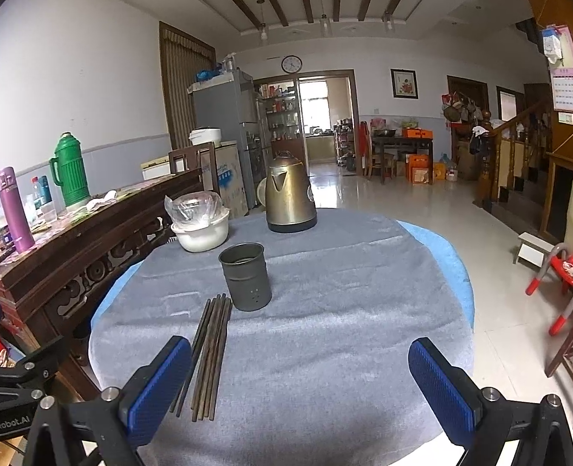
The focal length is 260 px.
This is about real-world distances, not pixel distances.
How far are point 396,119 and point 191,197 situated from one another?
4526 mm

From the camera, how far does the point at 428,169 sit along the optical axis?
3.702 metres

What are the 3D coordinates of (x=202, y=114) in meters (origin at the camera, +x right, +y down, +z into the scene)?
(-1.048, -1.491, 2.906)

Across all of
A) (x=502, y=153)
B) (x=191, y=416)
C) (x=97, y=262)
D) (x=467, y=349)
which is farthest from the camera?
(x=502, y=153)

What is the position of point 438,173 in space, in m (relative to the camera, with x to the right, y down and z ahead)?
(2.608, -1.106, 3.920)

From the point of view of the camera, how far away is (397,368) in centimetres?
28.6

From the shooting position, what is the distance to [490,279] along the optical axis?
4.252 ft

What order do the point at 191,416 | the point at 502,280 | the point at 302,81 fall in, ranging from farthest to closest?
the point at 302,81
the point at 502,280
the point at 191,416

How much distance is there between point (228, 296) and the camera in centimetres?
50.4

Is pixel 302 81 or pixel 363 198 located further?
pixel 302 81

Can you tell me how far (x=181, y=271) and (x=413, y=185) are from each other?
386.3cm

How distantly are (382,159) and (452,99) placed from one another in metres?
2.009

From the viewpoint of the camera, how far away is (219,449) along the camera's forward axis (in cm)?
20.9

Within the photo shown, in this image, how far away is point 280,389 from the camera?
0.287m

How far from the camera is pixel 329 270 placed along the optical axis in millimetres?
547

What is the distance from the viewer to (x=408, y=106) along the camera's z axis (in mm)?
3984

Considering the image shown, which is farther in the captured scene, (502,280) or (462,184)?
(462,184)

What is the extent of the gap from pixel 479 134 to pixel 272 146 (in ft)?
11.471

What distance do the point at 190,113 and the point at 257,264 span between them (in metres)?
3.121

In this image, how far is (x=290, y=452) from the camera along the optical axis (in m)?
0.203

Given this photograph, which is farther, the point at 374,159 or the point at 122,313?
the point at 374,159

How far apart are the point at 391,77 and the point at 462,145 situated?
1777mm

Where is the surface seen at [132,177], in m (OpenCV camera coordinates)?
(-1.318, -0.508, 1.941)
